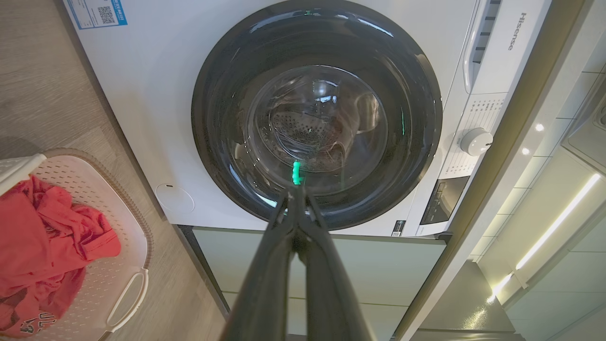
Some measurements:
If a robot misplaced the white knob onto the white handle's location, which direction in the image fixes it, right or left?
right
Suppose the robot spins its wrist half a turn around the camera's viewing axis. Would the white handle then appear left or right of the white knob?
right
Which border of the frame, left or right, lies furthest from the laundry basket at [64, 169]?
right
